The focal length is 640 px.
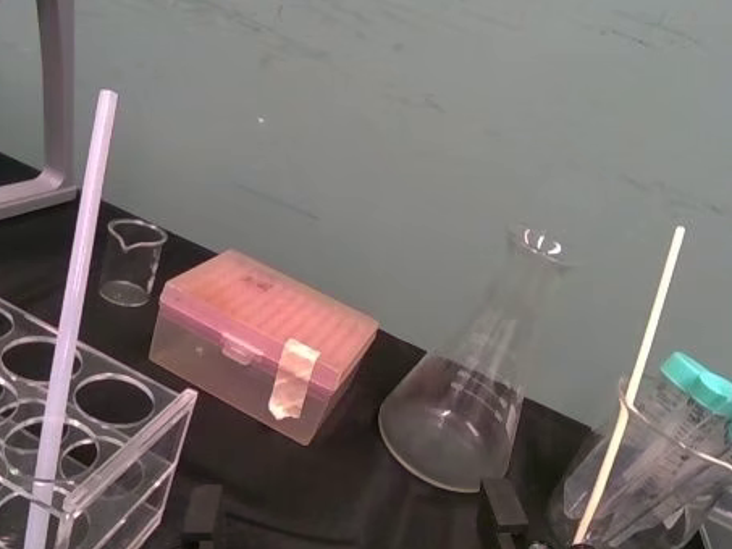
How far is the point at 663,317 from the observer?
2.352 feet

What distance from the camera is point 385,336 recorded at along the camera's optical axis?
51.5 centimetres

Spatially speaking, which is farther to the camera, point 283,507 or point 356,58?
point 356,58

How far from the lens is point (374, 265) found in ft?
2.56

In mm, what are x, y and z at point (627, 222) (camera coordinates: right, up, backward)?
(274, 55, -693)

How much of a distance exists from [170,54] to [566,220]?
0.51 metres

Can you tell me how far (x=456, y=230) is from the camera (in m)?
0.74

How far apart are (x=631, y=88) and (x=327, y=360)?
1.563ft

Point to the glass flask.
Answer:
(471, 398)

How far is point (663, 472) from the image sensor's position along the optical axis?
13.49 inches

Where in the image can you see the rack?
(139,438)

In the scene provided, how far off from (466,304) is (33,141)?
0.63 m

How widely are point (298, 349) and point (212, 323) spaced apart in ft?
0.17

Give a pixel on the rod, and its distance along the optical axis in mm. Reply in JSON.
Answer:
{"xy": [70, 356], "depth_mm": 215}

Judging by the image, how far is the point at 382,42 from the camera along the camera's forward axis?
2.296ft

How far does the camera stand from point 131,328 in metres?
0.40

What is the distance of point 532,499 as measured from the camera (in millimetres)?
397

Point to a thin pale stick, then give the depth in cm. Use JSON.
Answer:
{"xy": [632, 383], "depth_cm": 37.0}

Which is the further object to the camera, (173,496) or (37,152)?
(37,152)

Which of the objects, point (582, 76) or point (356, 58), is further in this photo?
point (356, 58)

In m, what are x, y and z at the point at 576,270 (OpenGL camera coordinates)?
(0.230, 0.004, -0.721)
